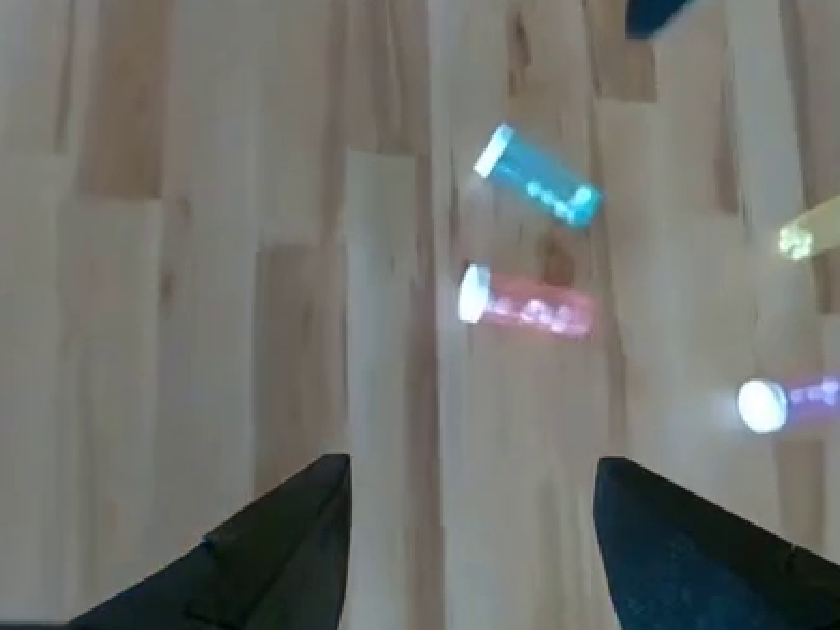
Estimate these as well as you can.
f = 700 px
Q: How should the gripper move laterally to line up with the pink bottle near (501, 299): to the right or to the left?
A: right
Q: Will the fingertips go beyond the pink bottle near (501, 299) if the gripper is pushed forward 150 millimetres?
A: Nope
